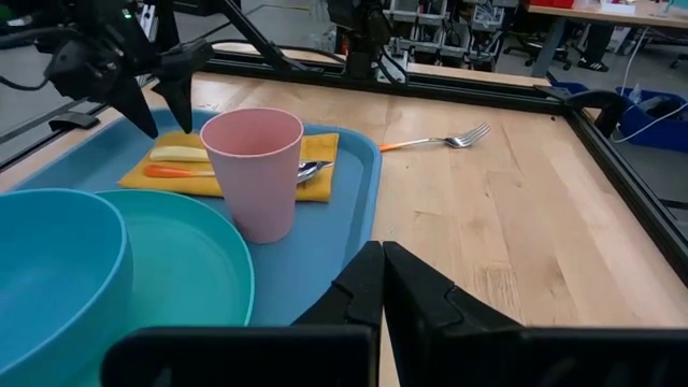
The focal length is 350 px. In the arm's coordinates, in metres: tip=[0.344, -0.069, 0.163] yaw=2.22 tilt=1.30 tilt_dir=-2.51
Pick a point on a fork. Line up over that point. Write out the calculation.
Fork: at (464, 140)
Going straight down, the gripper lands: below the image
Error right in the image ≈ 0.172 m
Error up in the image ≈ 0.385 m
Image right, in the arm's axes = (cos(yaw), sin(yaw)) = (cos(2.22), sin(2.22)) = (-0.605, 0.797)
Image up, in the arm's axes = (-sin(yaw), cos(yaw)) = (-0.797, -0.605)
Move = error right × image right + error up × image up = 0.172 × (-0.605, 0.797) + 0.385 × (-0.797, -0.605) = (-0.411, -0.096) m
Target = tip + move = (0.344, -0.069) + (-0.411, -0.096) = (-0.067, -0.165) m
Length of the move = √((-0.411)² + (-0.096)²) = 0.422 m
Lined up to begin with (within 0.02 m)? 0.422 ≥ 0.02, so no
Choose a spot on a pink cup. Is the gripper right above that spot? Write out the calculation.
Pink cup: at (249, 135)
Going straight down, the gripper lands: below the image
Error right in the image ≈ -0.094 m
Error up in the image ≈ 0.210 m
Image right, in the arm's axes = (cos(yaw), sin(yaw)) = (cos(2.22), sin(2.22)) = (-0.605, 0.797)
Image up, in the arm's axes = (-sin(yaw), cos(yaw)) = (-0.797, -0.605)
Move = error right × image right + error up × image up = -0.094 × (-0.605, 0.797) + 0.210 × (-0.797, -0.605) = (-0.110, -0.202) m
Target = tip + move = (0.344, -0.069) + (-0.110, -0.202) = (0.234, -0.271) m
Length of the move = √((-0.110)² + (-0.202)²) = 0.230 m
Lined up (within 0.02 m)? 0.230 ≥ 0.02, so no
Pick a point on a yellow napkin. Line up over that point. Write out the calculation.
Yellow napkin: at (318, 145)
Going straight down, the gripper lands: below the image
Error right in the image ≈ -0.038 m
Error up in the image ≈ 0.322 m
Image right, in the arm's axes = (cos(yaw), sin(yaw)) = (cos(2.22), sin(2.22)) = (-0.605, 0.797)
Image up, in the arm's axes = (-sin(yaw), cos(yaw)) = (-0.797, -0.605)
Move = error right × image right + error up × image up = -0.038 × (-0.605, 0.797) + 0.322 × (-0.797, -0.605) = (-0.234, -0.225) m
Target = tip + move = (0.344, -0.069) + (-0.234, -0.225) = (0.110, -0.294) m
Length of the move = √((-0.234)² + (-0.225)²) = 0.325 m
Lined up to begin with (within 0.02 m)? 0.325 ≥ 0.02, so no
